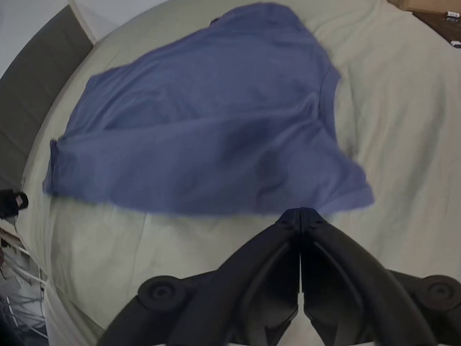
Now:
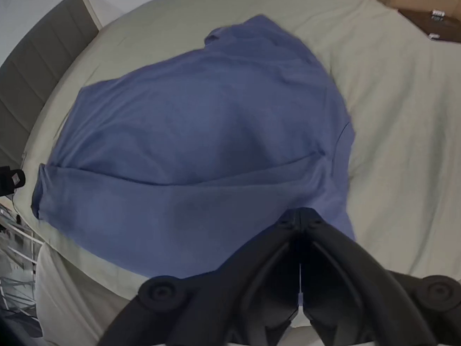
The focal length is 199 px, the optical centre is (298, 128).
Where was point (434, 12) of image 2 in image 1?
[449, 14]
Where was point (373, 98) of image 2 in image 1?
[406, 128]
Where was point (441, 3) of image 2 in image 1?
[456, 3]
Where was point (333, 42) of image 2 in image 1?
[352, 56]
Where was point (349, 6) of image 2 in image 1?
[361, 10]
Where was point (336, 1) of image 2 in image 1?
[345, 4]
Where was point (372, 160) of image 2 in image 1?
[410, 209]
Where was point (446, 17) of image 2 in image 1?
out of view
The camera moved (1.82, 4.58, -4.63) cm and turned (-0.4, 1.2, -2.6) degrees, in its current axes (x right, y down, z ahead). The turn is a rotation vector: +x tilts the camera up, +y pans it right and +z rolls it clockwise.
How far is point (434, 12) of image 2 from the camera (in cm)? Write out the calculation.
Same point in image 1: (449, 14)
Lens distortion: too large to triangulate
Depth by eye ≈ 45.2 cm
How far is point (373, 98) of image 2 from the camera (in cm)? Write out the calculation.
Same point in image 1: (406, 128)
Lens distortion: too large to triangulate
Depth by eye ≈ 26.3 cm
